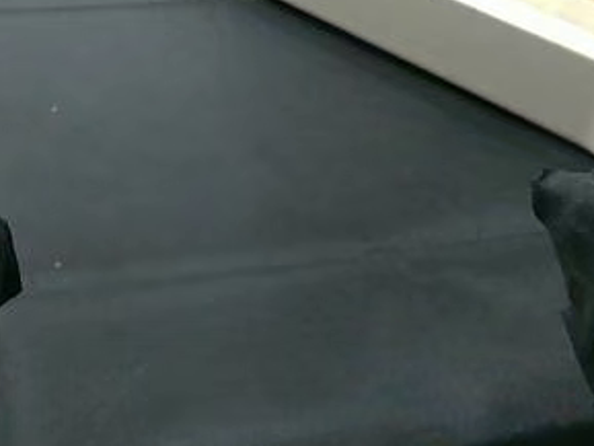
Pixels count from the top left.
As far as I can tell, pixel (463,286) is 24.4 cm from the camera.
Between pixel (210,313) and pixel (397,31), the one more in the foreground is pixel (210,313).
Of pixel (177,194) and pixel (173,340), the one in front from the camera's view is pixel (173,340).
Between pixel (91,196) and pixel (66,38), the nearer to the camera turns out to be pixel (91,196).
Going straight from pixel (66,38) to pixel (173,340) covers 19.4 cm.
The distance from pixel (91,196) to pixel (463,286) is 11.6 cm.
